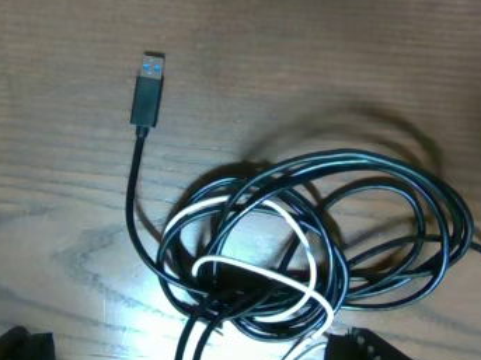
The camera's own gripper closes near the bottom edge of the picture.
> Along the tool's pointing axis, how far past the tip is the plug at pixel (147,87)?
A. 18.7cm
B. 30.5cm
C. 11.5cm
A.
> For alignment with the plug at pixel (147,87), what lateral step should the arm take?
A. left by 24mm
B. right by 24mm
A.
